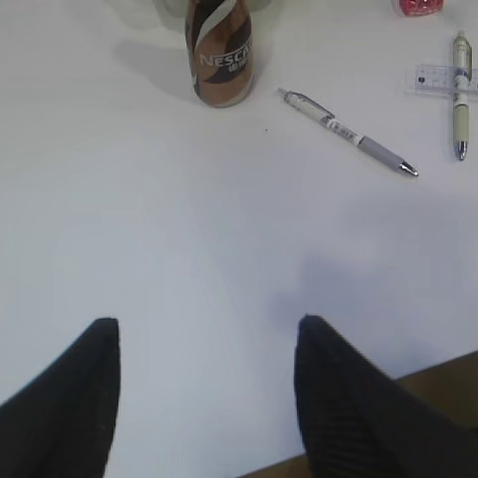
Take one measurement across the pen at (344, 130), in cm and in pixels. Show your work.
Physical size: about 14.9 cm
Opposite edges: (279, 89), (417, 176)
Apparent size = sqrt((417 - 279)^2 + (176 - 89)^2) = 163 px
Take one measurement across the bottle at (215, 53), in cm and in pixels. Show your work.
Physical size: about 5.3 cm
Opposite edges: (189, 54), (251, 52)
Apparent size = sqrt((251 - 189)^2 + (54 - 52)^2) = 62 px
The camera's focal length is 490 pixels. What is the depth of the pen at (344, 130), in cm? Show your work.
Depth = focal length * physical size / apparent size = 490 * 14.9 / 163 = 44.8 cm
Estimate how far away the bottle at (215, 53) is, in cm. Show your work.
Depth = focal length * physical size / apparent size = 490 * 5.3 / 62 = 41.9 cm
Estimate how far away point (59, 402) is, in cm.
8.0
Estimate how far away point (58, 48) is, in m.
0.525
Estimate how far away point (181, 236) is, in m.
0.410
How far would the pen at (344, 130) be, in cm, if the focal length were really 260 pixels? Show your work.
Depth = focal length * physical size / apparent size = 260 * 14.9 / 163 = 23.8 cm
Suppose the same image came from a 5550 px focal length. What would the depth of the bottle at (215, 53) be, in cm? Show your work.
Depth = focal length * physical size / apparent size = 5550 * 5.3 / 62 = 474.4 cm
